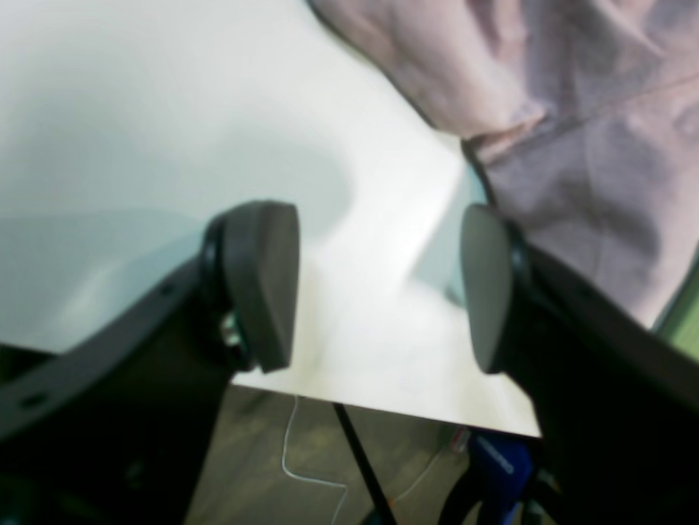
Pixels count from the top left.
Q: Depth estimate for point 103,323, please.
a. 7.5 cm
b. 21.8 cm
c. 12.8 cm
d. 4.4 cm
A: c. 12.8 cm
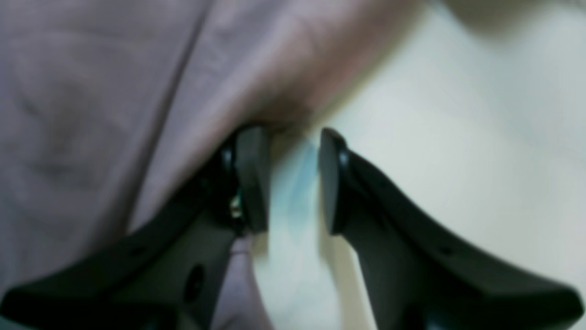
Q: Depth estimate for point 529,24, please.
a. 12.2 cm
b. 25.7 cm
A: a. 12.2 cm
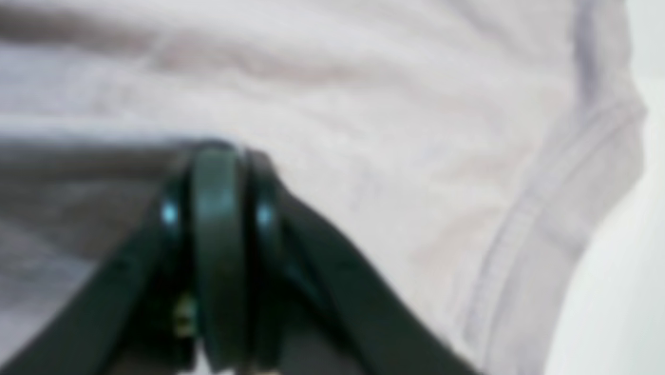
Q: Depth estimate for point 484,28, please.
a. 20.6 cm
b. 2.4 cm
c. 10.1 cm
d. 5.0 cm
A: a. 20.6 cm
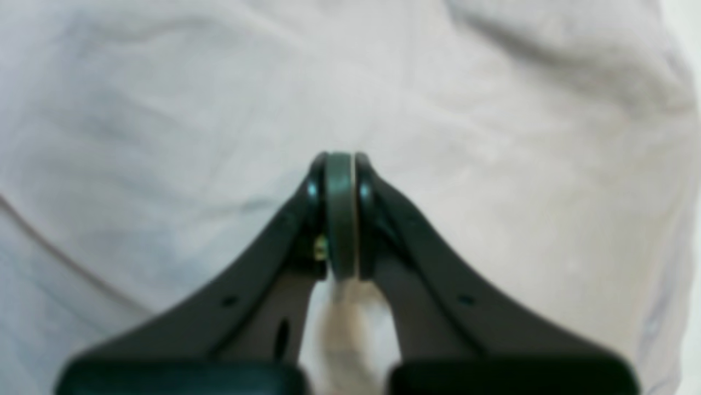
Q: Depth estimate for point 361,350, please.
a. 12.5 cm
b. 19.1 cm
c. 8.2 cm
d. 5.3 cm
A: a. 12.5 cm
